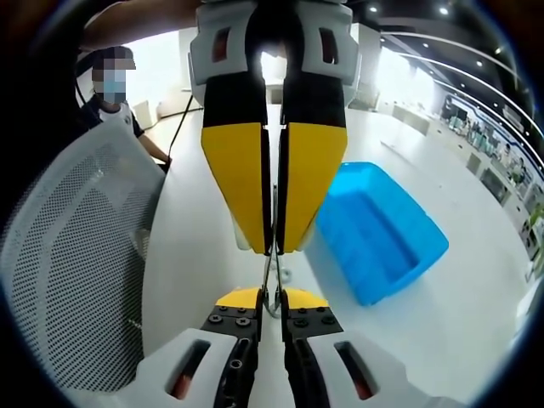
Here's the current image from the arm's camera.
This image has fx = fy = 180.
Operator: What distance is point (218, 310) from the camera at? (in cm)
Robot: 7 cm
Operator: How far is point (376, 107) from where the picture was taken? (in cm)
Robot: 191 cm
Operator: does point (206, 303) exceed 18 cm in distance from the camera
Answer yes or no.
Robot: no
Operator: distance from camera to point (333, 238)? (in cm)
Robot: 18 cm
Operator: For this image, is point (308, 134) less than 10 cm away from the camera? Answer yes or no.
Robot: yes
